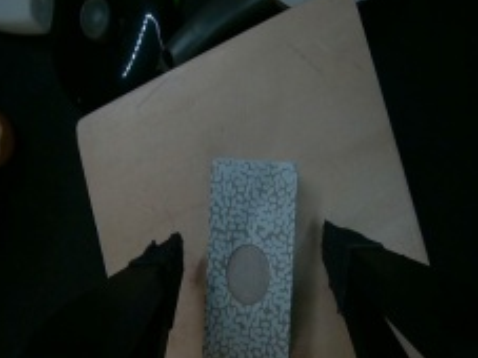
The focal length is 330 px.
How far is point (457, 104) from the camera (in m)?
0.256
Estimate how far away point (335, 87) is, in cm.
15.7
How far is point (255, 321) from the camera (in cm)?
12.6
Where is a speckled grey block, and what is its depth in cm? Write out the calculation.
Position in the image: (251, 300)
Edge pixels: (209, 271), (291, 275)
Span in the image = √((291 - 209)² + (275 - 271)²) = 82 px
Physical span ≈ 3.2 cm
Depth = focal length × physical span / span in the image = 330 × 3.2 / 82 = 12.9 cm
